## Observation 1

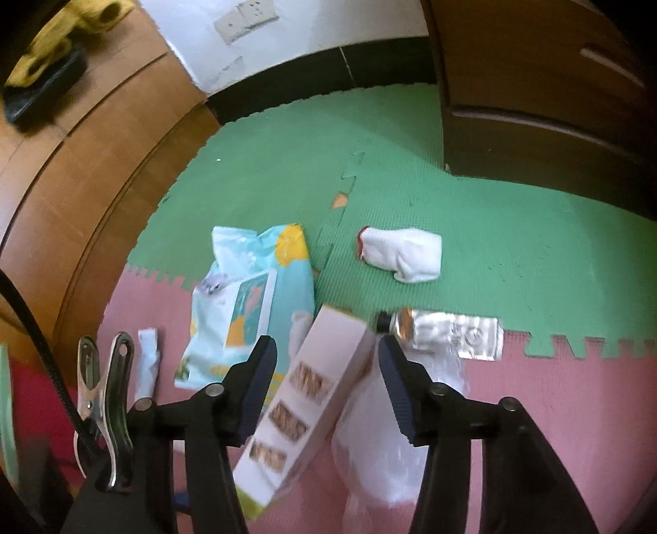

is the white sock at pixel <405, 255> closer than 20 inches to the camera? yep
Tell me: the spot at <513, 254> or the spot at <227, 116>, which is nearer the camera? The spot at <513, 254> sits closer.
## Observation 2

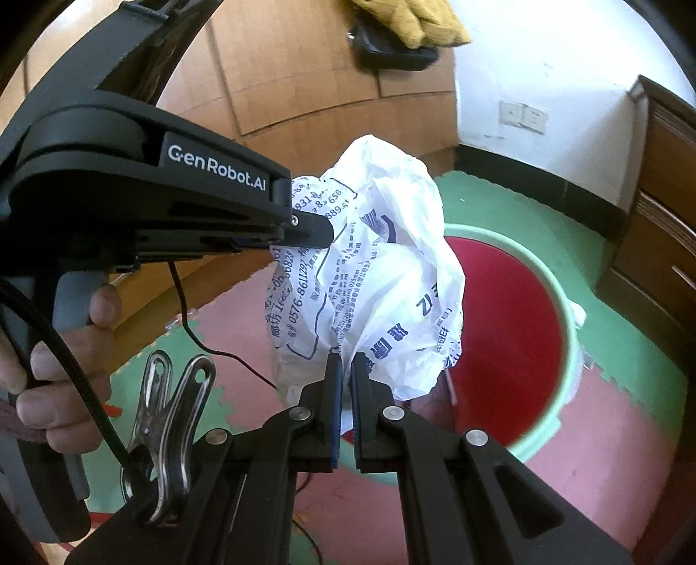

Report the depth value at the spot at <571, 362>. 5.4 inches from the camera.
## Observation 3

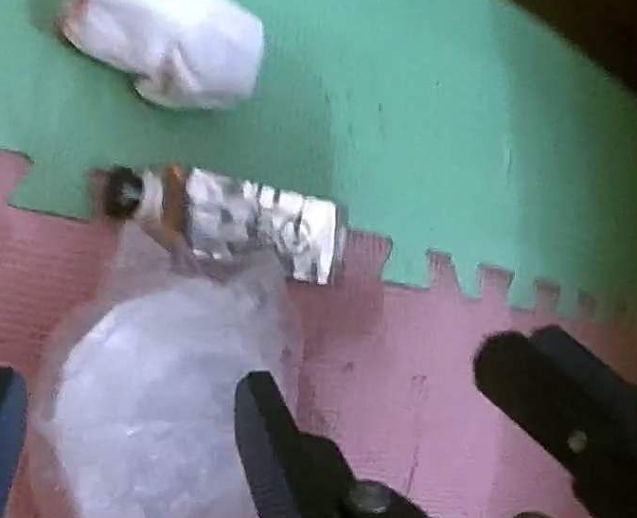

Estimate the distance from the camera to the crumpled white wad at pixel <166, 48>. Looks like 7.5 inches.
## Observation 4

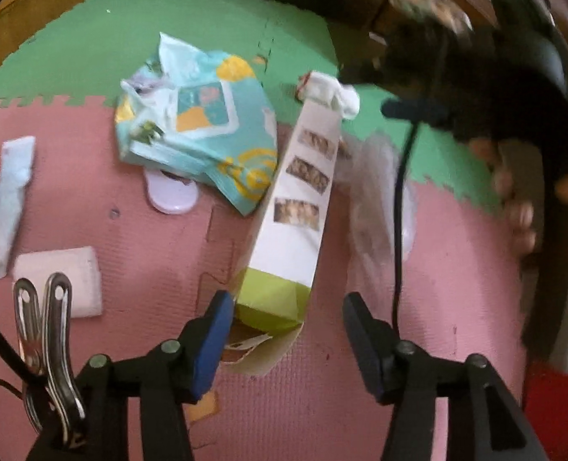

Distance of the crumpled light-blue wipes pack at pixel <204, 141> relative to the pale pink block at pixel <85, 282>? Approximately 5.3 inches.
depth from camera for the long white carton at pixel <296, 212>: I'd estimate 6.1 inches.
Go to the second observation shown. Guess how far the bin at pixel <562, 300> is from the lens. About 6.7 inches from the camera.
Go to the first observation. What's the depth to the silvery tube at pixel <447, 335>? It's about 7.6 inches away.
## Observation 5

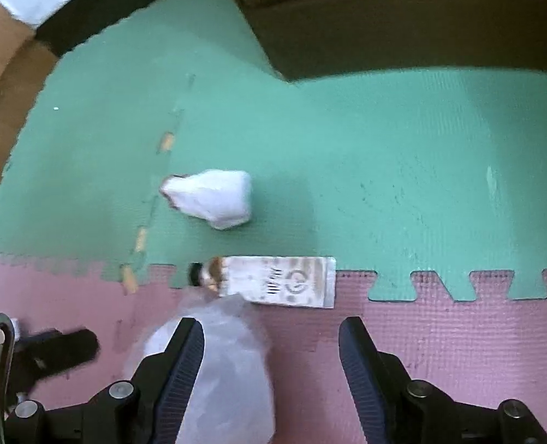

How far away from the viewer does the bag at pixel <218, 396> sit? Maybe 7.3 inches.
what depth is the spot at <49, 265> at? Around 14.7 inches.
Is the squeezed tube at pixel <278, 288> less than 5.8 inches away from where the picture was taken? nope
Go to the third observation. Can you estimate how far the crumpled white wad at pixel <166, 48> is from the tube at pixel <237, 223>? It's about 3.1 inches.
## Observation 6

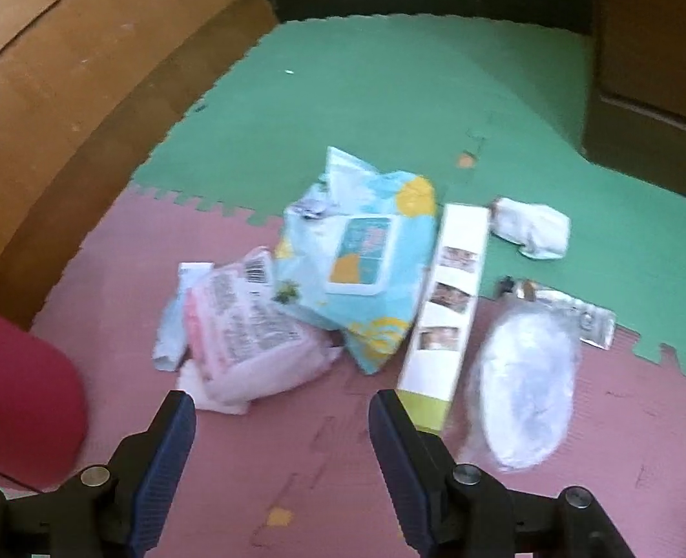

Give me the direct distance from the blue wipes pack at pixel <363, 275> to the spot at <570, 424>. About 8.7 inches.
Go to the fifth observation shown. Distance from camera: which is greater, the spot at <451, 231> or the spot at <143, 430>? The spot at <451, 231>, by depth.
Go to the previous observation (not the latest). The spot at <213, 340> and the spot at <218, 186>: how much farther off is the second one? I'd say 2.0 inches.
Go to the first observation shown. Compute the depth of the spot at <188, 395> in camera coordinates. Approximately 9.9 inches.
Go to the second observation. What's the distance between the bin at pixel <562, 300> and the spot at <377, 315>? Somewhere around 6.6 inches.
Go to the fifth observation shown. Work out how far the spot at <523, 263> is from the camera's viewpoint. Somewhere near 7.2 inches.
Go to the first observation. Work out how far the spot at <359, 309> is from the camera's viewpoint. Looks like 9.3 inches.
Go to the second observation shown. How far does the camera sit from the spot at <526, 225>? Looks like 25.8 inches.
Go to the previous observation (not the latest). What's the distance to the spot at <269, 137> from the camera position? It's 11.9 inches away.
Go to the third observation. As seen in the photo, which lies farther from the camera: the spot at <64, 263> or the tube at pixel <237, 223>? The tube at pixel <237, 223>, it's more distant.
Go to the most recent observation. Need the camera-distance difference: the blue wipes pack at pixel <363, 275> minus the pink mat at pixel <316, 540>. The blue wipes pack at pixel <363, 275> is 2.9 inches farther back.
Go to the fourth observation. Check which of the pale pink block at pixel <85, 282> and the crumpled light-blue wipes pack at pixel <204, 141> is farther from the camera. It would be the crumpled light-blue wipes pack.
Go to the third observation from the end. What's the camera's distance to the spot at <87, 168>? It's 6.9 inches away.
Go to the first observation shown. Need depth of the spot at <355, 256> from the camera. The spot at <355, 256> sits about 10.4 inches away.
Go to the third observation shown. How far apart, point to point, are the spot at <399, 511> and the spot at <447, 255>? roughly 9.1 inches
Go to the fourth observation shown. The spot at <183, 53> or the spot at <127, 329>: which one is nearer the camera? That would be the spot at <127, 329>.
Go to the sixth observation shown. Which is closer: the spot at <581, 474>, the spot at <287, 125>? The spot at <581, 474> is the nearer one.
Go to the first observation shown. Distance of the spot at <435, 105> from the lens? The spot at <435, 105> sits about 14.2 inches away.
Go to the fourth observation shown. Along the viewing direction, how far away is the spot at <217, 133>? Roughly 7.4 inches.
